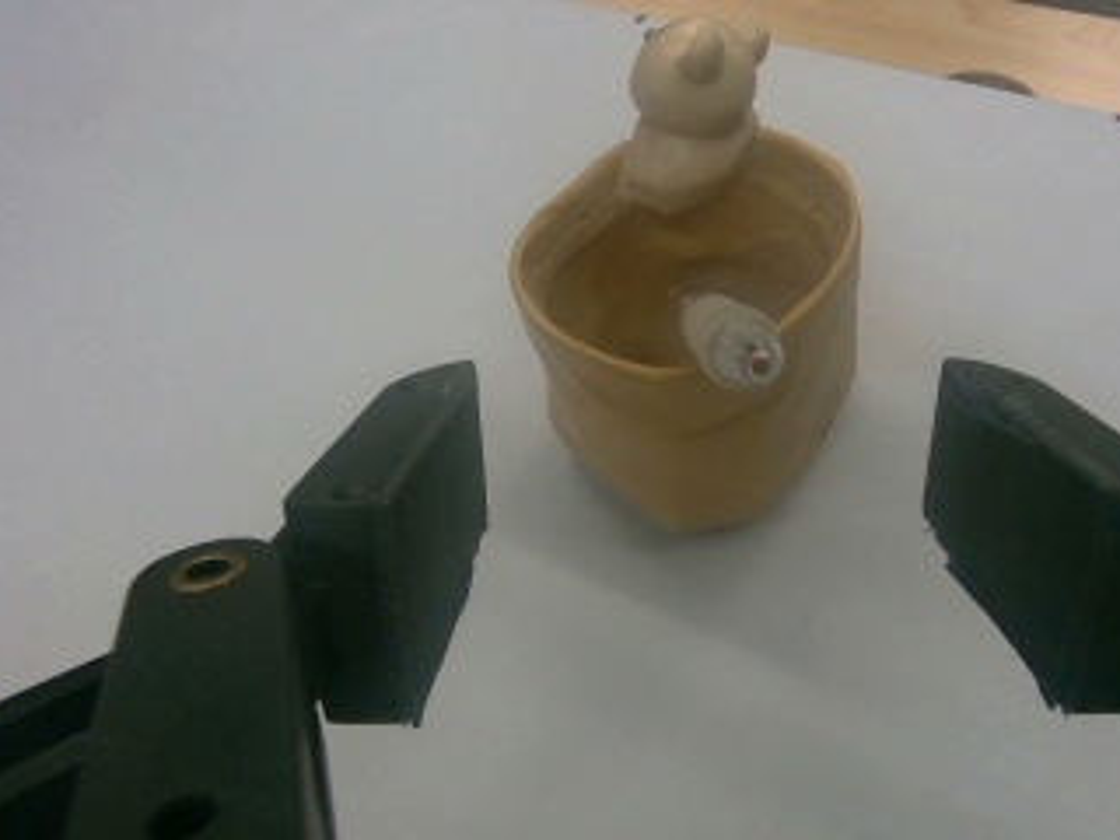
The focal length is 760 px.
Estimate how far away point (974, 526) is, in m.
0.09
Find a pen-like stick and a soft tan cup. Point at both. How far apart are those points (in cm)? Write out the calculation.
Pen-like stick: pixel (729, 337), depth ≈ 13.3 cm
Soft tan cup: pixel (694, 439), depth ≈ 16.0 cm
Difference in the image plane ≈ 1.9 cm
Depth difference = 16.0 - 13.3 = 2.7 cm
Straight-line distance = √(difference in the image plane² + depth difference²) = √(1.9² + 2.7²) = 3.3 cm
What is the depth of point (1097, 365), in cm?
22.8
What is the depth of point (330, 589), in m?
0.07
